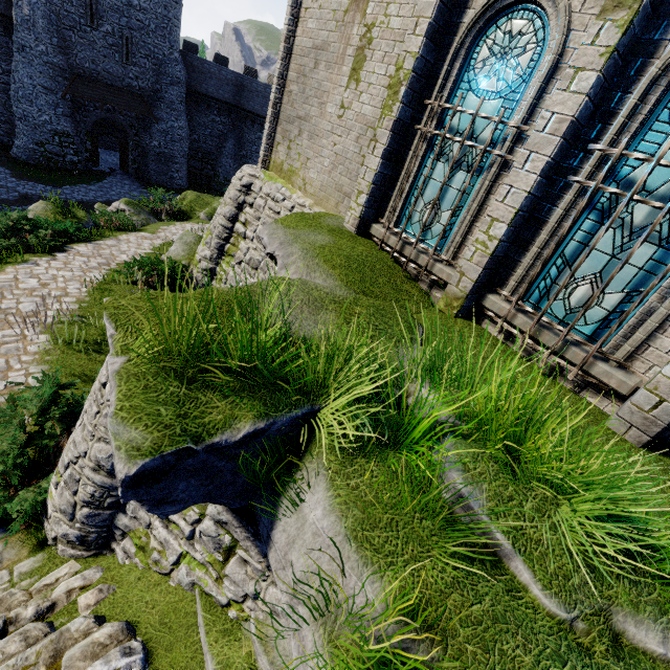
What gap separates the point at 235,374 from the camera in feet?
9.46

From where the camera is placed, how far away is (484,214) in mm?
5758

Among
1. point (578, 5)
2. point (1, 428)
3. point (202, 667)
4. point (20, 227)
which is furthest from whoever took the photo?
point (20, 227)

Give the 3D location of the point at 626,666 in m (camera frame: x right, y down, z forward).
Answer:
(1.93, 2.19, 2.22)

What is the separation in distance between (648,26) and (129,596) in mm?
9420

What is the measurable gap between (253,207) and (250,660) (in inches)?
389

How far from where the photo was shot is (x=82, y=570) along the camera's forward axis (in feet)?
15.0

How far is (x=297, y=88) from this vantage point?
8898mm

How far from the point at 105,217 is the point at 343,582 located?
18.7 metres

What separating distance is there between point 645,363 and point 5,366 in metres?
11.3

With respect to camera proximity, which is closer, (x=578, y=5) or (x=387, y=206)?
(x=578, y=5)

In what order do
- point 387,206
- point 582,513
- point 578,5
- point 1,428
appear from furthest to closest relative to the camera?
point 387,206
point 1,428
point 578,5
point 582,513

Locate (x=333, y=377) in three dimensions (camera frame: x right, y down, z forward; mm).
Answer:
(-14, 385, 3045)

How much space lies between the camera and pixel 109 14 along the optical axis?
2383cm

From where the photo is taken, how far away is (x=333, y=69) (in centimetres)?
789

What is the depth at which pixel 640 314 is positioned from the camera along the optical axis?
4.43 metres

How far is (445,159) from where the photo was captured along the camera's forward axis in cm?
623

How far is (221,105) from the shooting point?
105 ft

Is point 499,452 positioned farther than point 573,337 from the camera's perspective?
No

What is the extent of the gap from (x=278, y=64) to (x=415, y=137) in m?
5.27

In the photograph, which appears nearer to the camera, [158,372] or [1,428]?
[158,372]

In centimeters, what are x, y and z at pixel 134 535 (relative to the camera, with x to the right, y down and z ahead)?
(-261, 261, 436)

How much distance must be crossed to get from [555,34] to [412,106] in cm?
233
